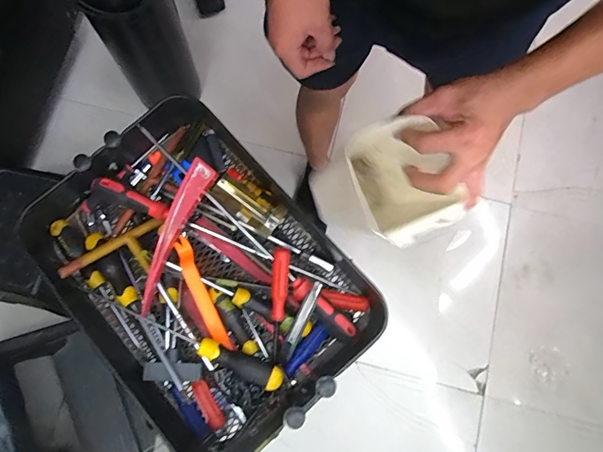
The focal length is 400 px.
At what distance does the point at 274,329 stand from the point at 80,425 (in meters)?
0.770

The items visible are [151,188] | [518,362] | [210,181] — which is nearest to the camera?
[210,181]

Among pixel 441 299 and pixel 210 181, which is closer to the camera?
pixel 210 181

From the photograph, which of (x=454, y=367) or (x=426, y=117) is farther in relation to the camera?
(x=454, y=367)

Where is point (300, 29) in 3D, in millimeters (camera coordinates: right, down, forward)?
(-2, -225, 461)

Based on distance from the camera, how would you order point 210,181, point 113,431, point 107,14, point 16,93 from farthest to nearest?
point 16,93, point 113,431, point 107,14, point 210,181

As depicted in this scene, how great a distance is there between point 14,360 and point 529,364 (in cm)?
140.8

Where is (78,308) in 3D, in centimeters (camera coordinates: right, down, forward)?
(-31.6, 11.7, 54.6)

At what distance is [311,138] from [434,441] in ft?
4.029

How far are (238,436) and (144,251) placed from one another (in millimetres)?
273

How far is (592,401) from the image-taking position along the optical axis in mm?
1267

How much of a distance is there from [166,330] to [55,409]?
883 millimetres

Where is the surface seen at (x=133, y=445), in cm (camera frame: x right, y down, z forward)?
(-42.8, 55.9, 99.2)

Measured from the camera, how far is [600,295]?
1.363m

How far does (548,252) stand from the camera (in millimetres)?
1390

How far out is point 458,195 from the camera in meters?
0.421

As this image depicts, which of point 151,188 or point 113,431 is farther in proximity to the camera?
point 113,431

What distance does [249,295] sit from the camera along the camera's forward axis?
536 millimetres

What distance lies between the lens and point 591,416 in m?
1.265

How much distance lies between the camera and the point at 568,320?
1.334 metres

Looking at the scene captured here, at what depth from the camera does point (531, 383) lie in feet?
4.130

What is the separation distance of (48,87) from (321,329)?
1.282 meters

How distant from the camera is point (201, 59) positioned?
59.80 inches
